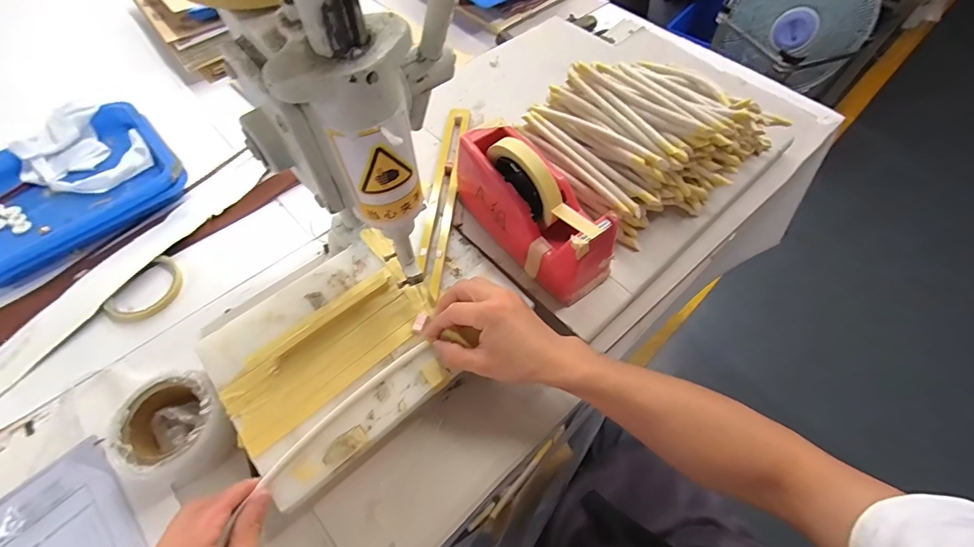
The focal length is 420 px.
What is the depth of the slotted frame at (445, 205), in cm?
53.2
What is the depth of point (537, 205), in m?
0.411
